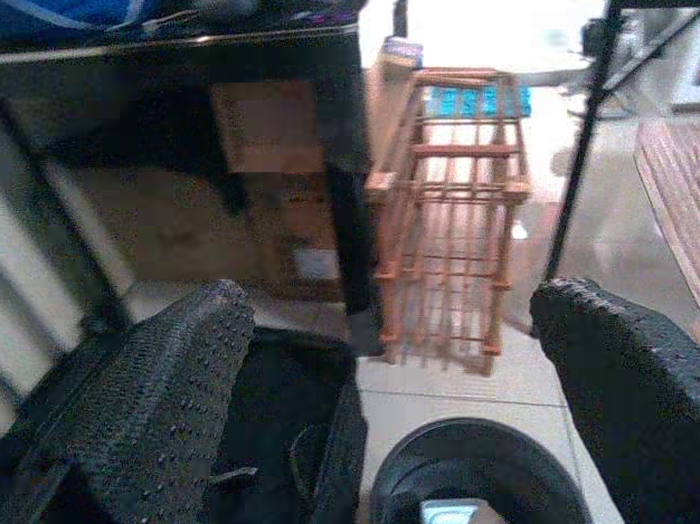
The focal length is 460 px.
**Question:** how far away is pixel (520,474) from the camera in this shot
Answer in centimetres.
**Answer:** Around 56.9 centimetres

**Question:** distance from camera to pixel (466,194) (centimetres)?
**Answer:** Around 70.2 centimetres

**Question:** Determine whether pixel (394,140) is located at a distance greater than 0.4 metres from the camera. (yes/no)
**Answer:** Yes

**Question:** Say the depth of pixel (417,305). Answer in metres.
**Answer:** Around 1.010 metres

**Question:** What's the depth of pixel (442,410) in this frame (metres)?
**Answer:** Around 0.847 metres

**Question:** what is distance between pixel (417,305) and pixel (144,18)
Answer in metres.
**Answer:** Around 0.722 metres

